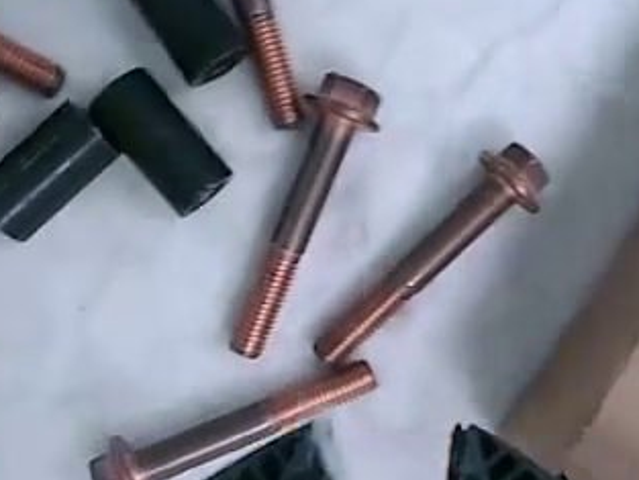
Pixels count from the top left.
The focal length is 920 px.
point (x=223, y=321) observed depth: 0.246 m
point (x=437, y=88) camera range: 0.248 m
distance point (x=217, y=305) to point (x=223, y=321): 0.005 m
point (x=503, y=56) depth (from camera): 0.249 m
